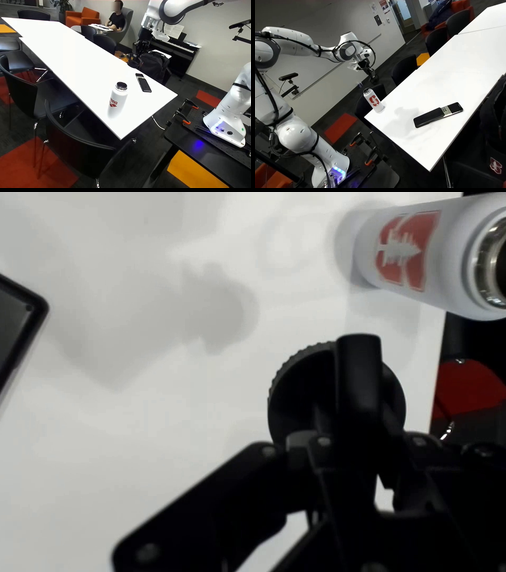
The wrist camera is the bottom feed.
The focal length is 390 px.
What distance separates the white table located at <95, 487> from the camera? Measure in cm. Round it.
55 cm.
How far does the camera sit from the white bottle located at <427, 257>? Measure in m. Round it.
0.28 m.
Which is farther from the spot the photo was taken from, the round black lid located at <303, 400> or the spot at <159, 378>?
The spot at <159, 378>.
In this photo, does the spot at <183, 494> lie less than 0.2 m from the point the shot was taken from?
Yes.
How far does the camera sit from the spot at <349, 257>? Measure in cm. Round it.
46 cm.
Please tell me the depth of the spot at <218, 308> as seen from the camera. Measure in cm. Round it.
47 cm.
